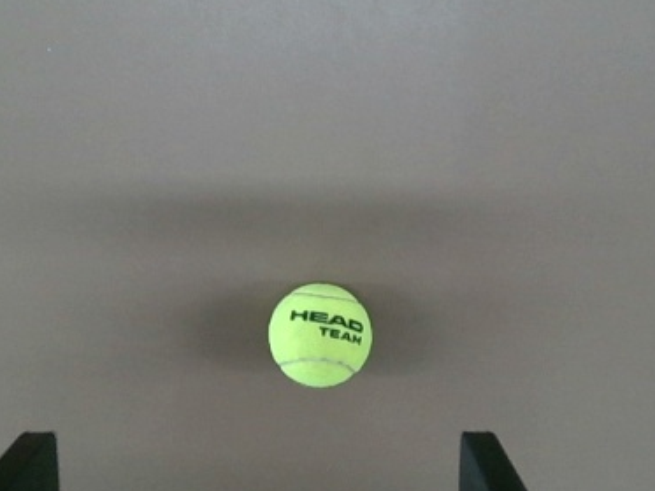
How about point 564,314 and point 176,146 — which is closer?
point 176,146

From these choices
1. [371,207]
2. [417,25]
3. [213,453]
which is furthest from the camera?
[213,453]

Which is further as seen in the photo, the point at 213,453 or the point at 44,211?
the point at 213,453

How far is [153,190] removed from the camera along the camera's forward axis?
1.473 feet

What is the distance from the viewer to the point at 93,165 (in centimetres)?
44.3

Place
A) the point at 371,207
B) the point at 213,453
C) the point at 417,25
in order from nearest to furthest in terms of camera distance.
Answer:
the point at 417,25 → the point at 371,207 → the point at 213,453

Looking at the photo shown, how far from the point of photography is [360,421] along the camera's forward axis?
1.626 ft

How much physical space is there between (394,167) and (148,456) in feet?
0.89

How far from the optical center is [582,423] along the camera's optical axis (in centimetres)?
49.9

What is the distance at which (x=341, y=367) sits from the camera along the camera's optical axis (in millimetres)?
427

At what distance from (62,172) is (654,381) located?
432 millimetres

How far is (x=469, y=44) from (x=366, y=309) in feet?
0.62

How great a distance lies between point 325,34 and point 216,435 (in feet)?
0.95

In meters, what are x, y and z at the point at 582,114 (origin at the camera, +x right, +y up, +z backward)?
(0.166, 0.086, -0.443)

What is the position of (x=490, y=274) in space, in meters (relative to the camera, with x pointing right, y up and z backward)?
(0.111, -0.019, -0.470)

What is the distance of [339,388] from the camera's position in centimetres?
48.9

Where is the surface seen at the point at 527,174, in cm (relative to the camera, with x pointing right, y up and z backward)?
(13.2, 4.8, -45.3)

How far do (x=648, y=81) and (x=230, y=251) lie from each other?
296 millimetres

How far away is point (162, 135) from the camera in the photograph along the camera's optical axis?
0.44 m

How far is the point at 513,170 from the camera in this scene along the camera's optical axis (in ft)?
1.48

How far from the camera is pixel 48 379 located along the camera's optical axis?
48.1 cm

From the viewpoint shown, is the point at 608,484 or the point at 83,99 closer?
the point at 83,99

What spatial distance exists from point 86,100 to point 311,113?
147 millimetres
